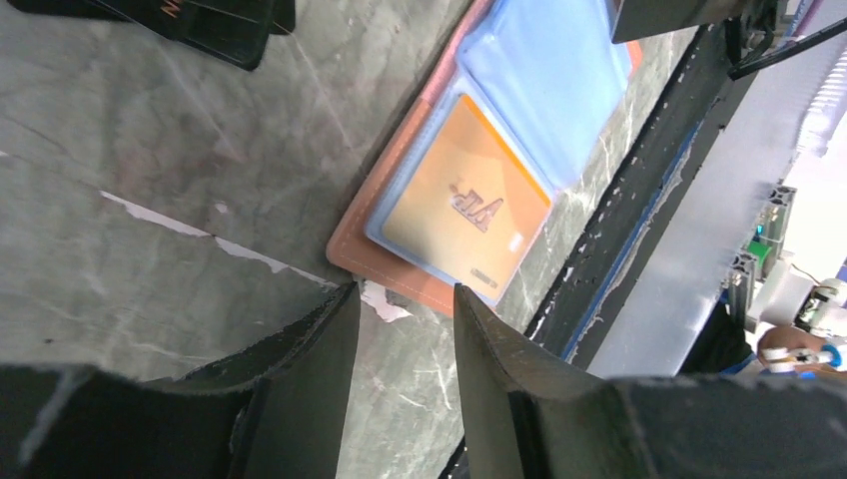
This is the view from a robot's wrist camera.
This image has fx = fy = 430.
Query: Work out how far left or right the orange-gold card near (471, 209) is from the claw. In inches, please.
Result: 1.0 to the right
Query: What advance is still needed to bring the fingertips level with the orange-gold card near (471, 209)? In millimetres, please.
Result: 33
